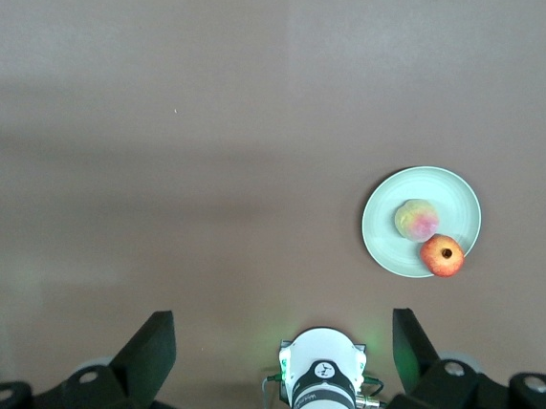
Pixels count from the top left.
<question>If the fingers spread to 0.04 metres, is the round red apple too wide for them?
A) No
B) Yes</question>
<answer>B)</answer>
<question>To get to the round red apple, what vertical direction in the photo does the green plate at column 436, row 184 need to move in?
A) down
B) up</question>
<answer>A)</answer>
